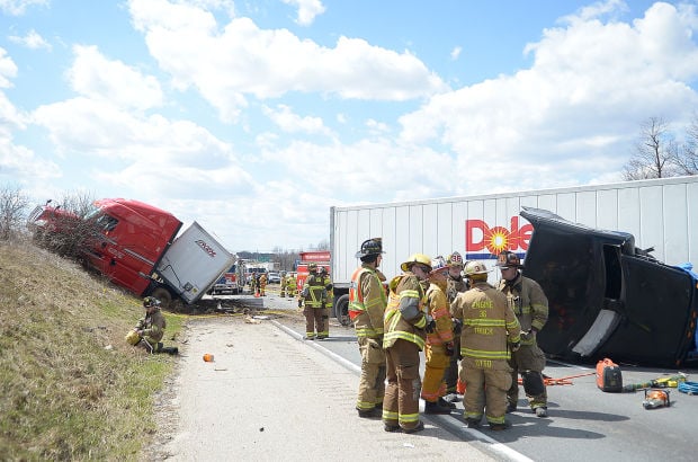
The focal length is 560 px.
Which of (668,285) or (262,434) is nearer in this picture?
(262,434)

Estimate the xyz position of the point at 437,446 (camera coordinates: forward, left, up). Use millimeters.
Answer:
(4895, -777, -1895)

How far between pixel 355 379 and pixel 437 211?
638cm

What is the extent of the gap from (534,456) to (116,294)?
49.2 ft

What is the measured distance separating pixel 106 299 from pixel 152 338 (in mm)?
5786

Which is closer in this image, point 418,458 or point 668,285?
point 418,458

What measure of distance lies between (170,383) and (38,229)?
1418cm

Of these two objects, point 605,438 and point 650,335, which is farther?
point 650,335

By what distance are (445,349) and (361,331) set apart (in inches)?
35.6

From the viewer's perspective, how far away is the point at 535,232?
868cm

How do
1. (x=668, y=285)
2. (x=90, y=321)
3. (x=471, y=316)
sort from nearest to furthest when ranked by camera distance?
(x=471, y=316) → (x=668, y=285) → (x=90, y=321)

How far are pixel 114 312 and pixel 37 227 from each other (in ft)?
25.5

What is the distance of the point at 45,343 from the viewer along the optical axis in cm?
711

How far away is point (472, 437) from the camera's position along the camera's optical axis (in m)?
5.14

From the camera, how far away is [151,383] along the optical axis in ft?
23.9

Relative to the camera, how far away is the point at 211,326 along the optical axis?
15750 millimetres

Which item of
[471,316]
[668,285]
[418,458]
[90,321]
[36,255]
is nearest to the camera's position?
[418,458]

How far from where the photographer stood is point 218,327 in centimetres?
1544

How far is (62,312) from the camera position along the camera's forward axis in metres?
9.66

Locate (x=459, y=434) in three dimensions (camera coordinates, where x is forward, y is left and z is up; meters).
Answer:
(5.27, -1.05, -1.92)

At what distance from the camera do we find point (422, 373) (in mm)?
8523

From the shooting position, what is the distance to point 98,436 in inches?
191

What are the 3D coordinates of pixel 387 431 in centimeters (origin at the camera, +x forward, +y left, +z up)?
(535, -37, -192)
